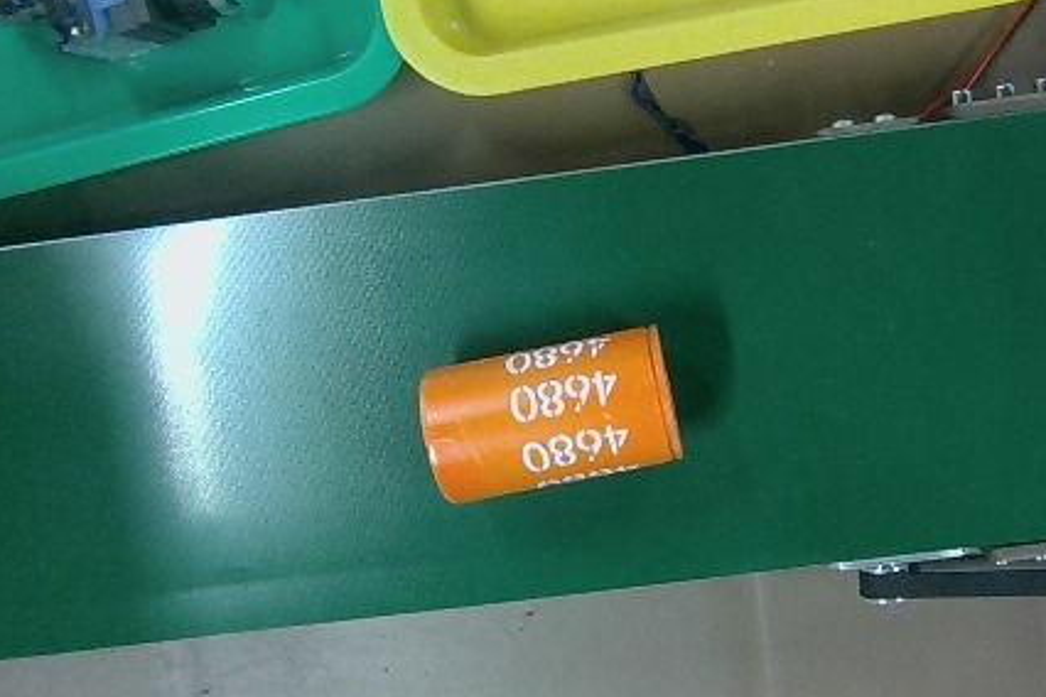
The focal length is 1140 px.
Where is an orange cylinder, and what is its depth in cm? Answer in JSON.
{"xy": [575, 411], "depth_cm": 36.7}
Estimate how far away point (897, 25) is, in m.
0.445
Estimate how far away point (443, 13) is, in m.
0.431
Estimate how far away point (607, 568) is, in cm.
40.8
